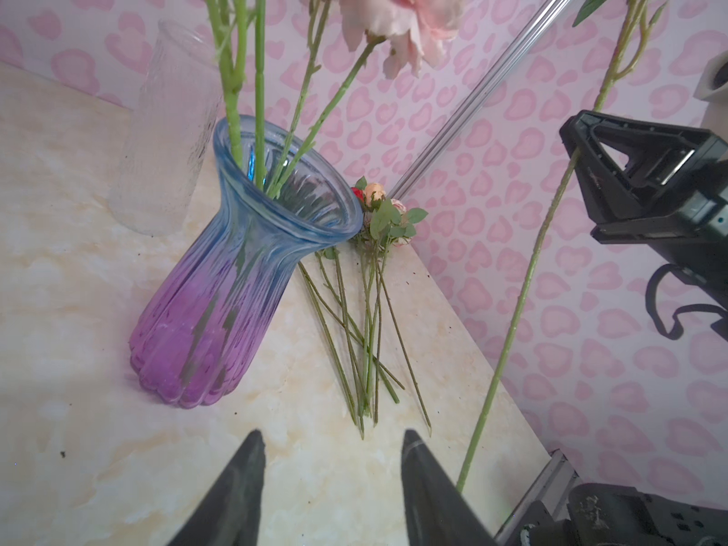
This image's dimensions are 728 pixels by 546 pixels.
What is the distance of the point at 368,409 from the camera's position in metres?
0.396

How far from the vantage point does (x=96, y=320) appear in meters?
0.254

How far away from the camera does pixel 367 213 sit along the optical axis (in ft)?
2.158

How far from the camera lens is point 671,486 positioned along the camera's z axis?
61.1 centimetres

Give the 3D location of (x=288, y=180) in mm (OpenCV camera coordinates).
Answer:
(-56, -63, 218)

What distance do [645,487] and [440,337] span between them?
17.20 inches

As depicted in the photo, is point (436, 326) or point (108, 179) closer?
point (108, 179)

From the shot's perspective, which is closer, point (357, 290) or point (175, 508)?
point (175, 508)

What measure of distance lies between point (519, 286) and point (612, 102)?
398 millimetres

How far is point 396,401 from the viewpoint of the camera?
1.482 ft

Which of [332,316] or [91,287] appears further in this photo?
[332,316]

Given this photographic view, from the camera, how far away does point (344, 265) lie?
0.597m

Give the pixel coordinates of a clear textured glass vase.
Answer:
(169, 132)

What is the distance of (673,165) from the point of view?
239 mm

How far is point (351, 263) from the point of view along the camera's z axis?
0.620 m

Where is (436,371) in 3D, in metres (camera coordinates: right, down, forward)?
(0.128, 0.168, 0.579)

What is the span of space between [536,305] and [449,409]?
1.225ft

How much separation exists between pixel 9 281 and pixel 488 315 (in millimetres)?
863
